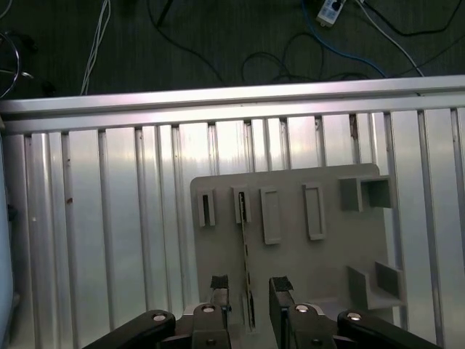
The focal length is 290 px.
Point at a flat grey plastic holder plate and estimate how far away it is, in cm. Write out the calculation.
Pixel: (334, 251)
Opposite edges: (197, 265), (385, 249)
Apparent size = √((385 - 197)² + (265 - 249)²) = 189 px
True size ≈ 20.6 cm
Distance = focal length × true size / apparent size = 290 × 20.6 / 189 = 31.6 cm
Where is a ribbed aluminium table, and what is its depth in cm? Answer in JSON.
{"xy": [124, 218], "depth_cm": 30.9}
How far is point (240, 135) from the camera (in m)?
0.317
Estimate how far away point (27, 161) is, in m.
0.310
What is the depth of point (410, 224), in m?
0.320
